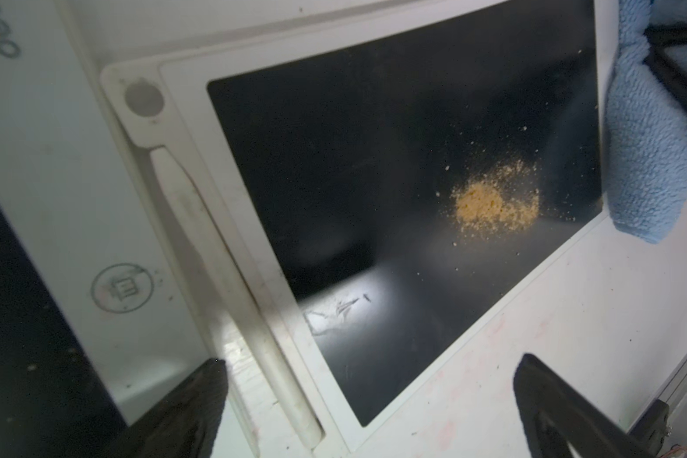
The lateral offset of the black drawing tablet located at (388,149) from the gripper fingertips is 0.007 m to the right.
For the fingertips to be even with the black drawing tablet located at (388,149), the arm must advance 0.054 m.
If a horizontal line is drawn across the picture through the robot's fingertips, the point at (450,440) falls below it.
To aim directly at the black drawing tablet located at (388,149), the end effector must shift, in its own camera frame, up.
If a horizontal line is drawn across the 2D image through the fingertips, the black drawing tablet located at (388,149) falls above it.
